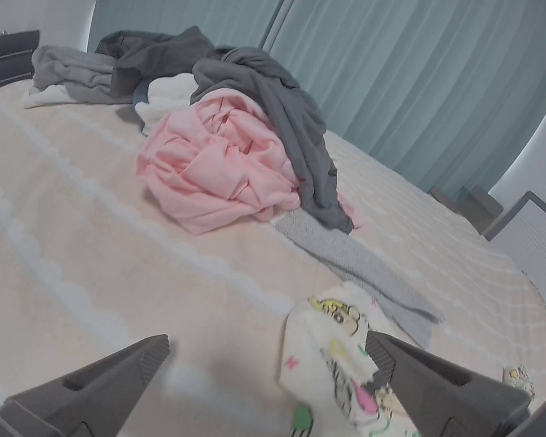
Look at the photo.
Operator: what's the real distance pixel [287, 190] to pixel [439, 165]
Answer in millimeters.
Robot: Looks like 1478mm.
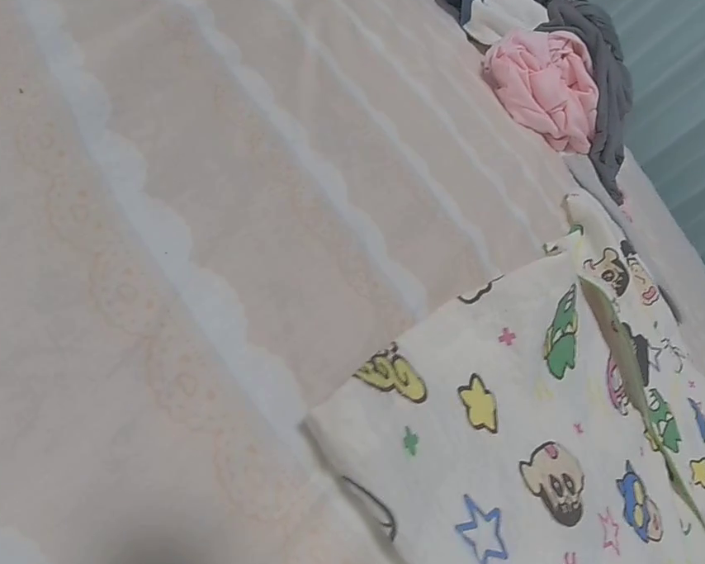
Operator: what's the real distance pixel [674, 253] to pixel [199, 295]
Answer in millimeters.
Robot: Looks like 884mm.
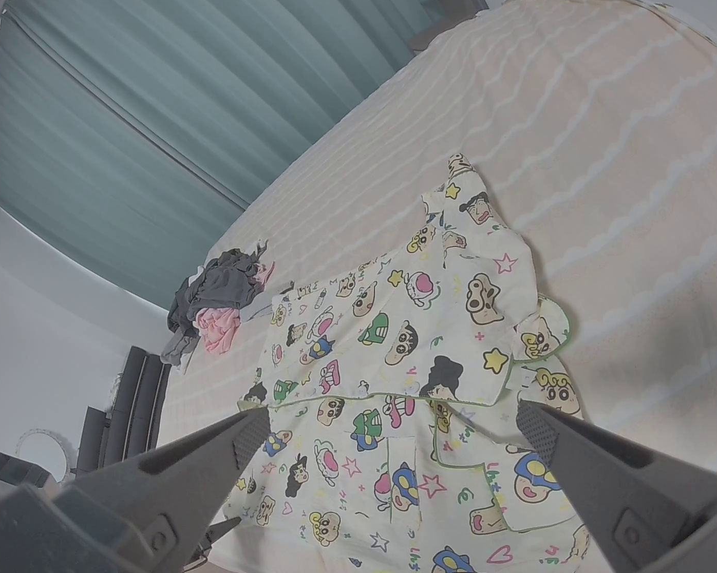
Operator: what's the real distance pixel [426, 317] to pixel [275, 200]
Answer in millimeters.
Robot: Looks like 997mm.
